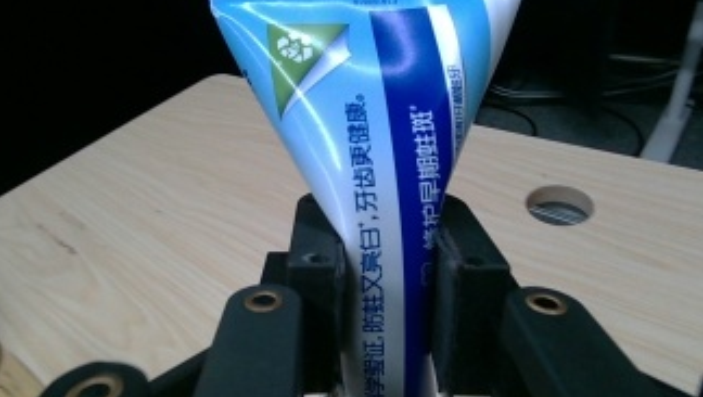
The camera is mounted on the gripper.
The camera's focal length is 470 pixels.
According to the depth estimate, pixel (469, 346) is 7.8 cm from the camera.
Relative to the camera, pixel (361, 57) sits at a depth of 8.0 cm.
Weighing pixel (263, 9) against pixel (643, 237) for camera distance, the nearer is pixel (263, 9).
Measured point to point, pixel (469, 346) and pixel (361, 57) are 5.1 cm apart.
